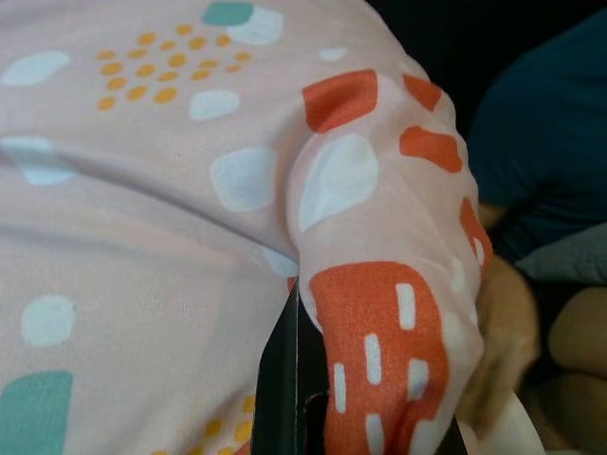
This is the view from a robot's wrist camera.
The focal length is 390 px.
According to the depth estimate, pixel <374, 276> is 2.6 inches from the camera.
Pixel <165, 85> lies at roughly 4.5 inches from the camera.
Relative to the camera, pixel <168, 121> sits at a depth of 4.3 inches.
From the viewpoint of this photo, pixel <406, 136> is 3.9 inches away.
